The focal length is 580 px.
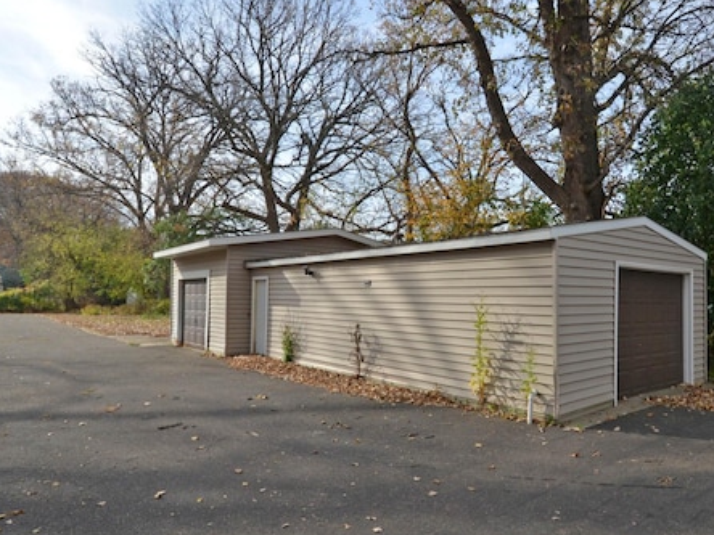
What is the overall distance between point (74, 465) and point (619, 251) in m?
6.94

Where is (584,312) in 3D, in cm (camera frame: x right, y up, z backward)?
(292, -58, -718)

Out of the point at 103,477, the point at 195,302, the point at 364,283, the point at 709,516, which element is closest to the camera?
the point at 709,516

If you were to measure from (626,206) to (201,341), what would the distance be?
36.0 feet

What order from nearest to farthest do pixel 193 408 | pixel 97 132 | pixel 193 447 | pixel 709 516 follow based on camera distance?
pixel 709 516 < pixel 193 447 < pixel 193 408 < pixel 97 132

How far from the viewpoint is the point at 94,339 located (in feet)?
57.6

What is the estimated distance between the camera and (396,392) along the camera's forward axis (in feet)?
28.7

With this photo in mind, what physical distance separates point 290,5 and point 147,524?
26.0 meters

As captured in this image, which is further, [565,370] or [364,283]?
[364,283]

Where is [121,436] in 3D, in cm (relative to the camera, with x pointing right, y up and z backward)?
(-253, -183, -658)

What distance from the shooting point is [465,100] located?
13105 millimetres

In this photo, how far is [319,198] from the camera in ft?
87.9

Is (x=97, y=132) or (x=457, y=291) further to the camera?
(x=97, y=132)

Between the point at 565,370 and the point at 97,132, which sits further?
the point at 97,132

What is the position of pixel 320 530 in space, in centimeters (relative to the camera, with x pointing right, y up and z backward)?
(-23, -173, -387)

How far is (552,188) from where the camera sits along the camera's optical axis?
38.4 ft

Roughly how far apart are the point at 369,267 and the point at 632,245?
165 inches

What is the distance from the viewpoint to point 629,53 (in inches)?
448

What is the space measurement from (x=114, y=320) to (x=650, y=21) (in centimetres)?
2333

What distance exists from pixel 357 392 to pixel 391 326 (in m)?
1.18

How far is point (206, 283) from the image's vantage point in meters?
14.8

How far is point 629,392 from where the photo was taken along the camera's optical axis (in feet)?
26.6

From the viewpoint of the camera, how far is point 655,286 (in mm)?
8652
